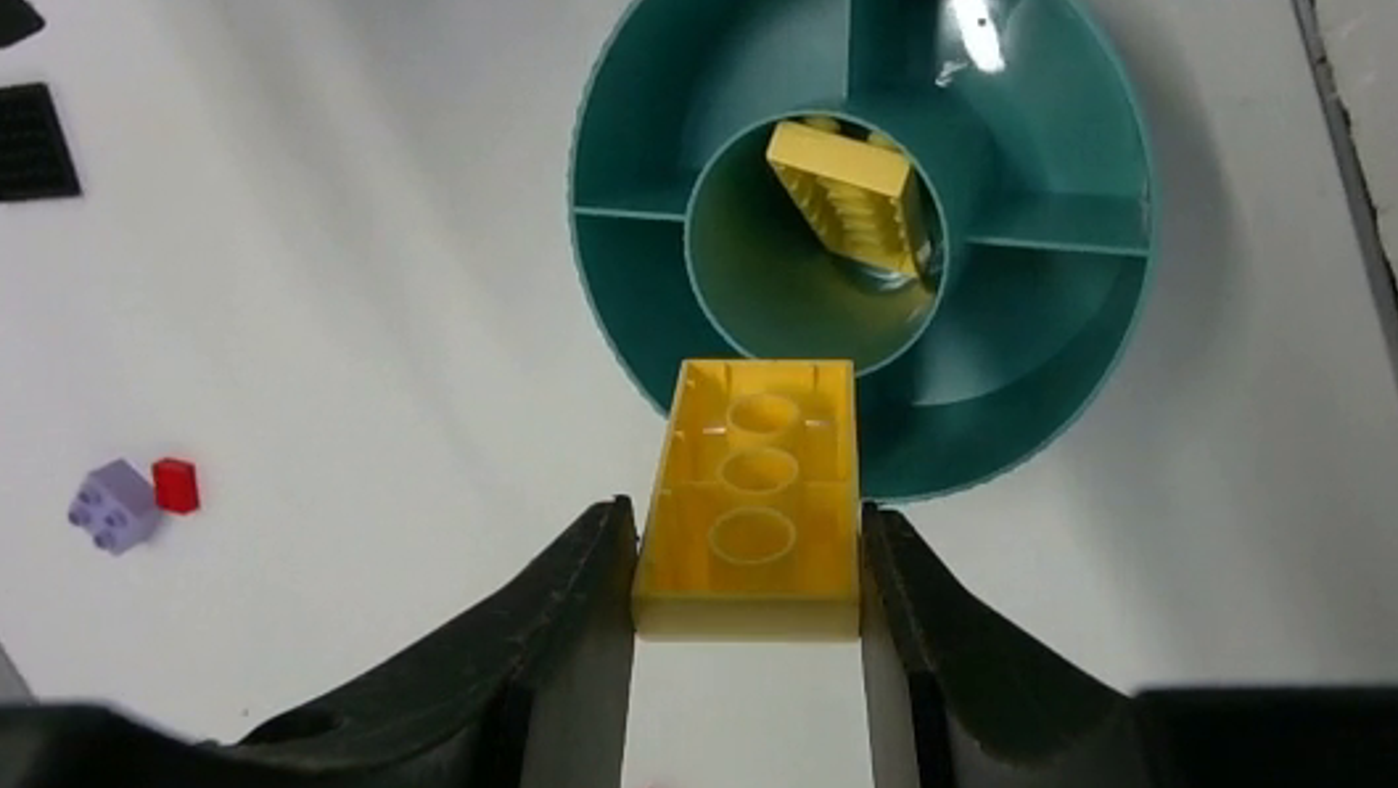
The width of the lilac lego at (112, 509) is 1.5 in.
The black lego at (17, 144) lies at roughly 17.4 in from the camera.
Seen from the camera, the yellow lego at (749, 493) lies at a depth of 6.1 in.
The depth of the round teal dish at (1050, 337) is 12.4 in.
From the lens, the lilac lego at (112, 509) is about 18.9 in away.
